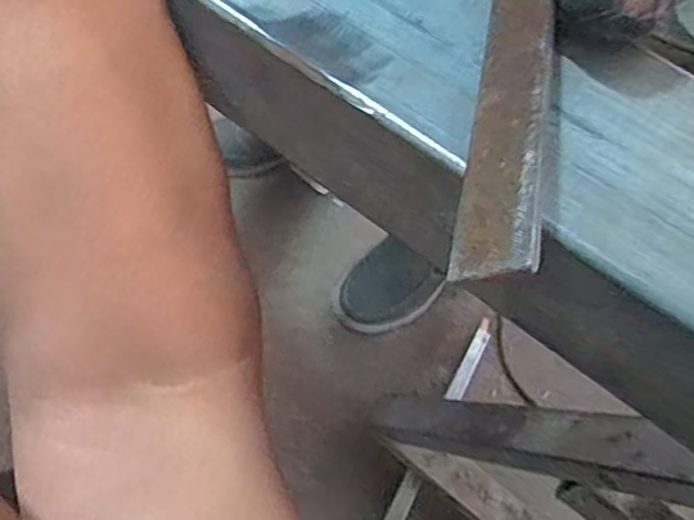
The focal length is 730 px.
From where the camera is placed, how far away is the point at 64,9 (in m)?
0.193

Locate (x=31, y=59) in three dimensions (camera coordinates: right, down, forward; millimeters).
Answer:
(-91, -57, 193)

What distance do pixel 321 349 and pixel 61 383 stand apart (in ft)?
2.617

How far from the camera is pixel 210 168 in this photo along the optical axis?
0.236 m

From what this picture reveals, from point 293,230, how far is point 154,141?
0.858m

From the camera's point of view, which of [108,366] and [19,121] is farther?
[108,366]

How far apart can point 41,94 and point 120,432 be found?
0.343ft

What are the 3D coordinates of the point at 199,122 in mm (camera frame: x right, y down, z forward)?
(-49, -46, 233)

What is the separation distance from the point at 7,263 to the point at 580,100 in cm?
18.0

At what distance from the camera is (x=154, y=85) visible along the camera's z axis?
0.707ft

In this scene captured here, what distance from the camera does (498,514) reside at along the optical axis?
95.7cm

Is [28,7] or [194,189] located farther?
[194,189]

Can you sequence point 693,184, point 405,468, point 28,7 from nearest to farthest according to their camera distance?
point 28,7 → point 693,184 → point 405,468

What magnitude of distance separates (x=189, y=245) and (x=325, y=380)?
2.603 feet

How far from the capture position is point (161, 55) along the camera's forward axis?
219 mm

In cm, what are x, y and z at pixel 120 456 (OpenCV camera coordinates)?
(-6.8, 5.8, 21.7)

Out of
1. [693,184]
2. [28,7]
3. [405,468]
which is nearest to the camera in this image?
[28,7]

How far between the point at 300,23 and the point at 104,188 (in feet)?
0.262

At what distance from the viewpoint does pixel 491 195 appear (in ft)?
0.559

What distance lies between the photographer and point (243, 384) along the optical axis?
23.9 centimetres

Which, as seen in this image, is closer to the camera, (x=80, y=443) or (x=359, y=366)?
(x=80, y=443)

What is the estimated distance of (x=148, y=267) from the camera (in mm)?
215

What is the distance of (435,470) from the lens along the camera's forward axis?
3.142 feet
